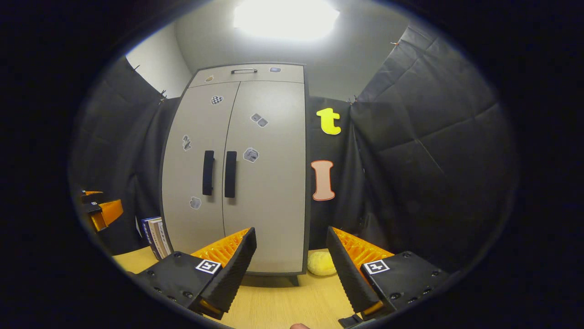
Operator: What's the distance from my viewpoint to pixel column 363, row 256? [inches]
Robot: It's roughly 3 inches from the lens.
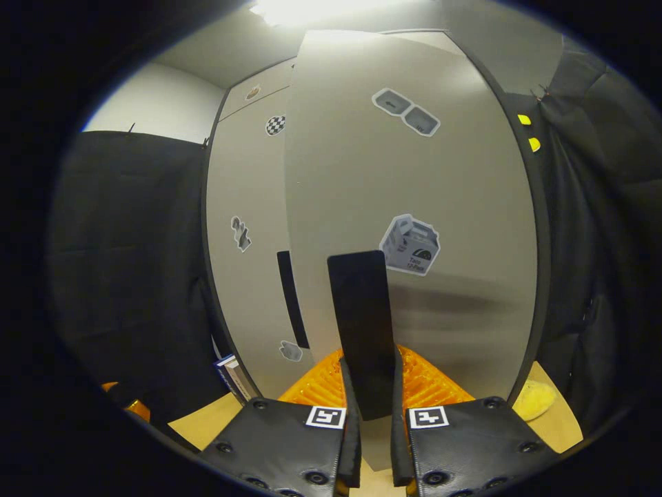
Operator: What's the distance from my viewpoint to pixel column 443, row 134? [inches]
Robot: It's roughly 7 inches from the lens.
